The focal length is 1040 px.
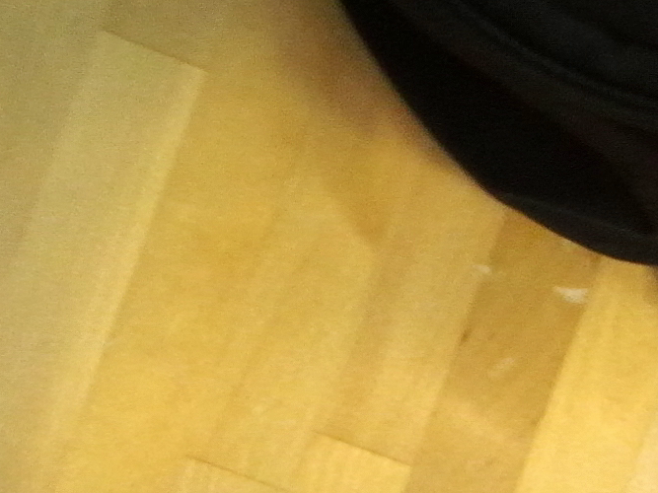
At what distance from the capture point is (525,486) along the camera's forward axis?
0.271 metres

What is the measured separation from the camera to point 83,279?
0.868ft

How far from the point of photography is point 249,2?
0.268 m

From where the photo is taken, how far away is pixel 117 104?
26.6 centimetres

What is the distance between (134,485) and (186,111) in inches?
3.79

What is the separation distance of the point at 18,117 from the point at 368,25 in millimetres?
90

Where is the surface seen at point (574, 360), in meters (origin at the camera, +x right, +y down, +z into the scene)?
(0.065, 0.030, 0.272)

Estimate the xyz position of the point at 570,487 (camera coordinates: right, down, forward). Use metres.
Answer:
(0.065, 0.064, 0.272)

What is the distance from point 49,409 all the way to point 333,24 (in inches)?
4.81

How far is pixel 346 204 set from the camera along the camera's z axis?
269 millimetres

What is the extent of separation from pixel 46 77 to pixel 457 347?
12.5 centimetres

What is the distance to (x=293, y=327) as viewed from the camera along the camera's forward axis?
268 millimetres

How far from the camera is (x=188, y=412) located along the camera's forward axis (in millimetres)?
266

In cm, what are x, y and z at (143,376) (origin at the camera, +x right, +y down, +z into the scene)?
(-4.7, 3.3, 26.5)

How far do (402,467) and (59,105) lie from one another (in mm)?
128

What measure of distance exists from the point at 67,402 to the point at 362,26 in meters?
0.120

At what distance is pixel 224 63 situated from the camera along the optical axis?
26.7 centimetres

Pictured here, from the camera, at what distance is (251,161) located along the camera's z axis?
0.268 metres
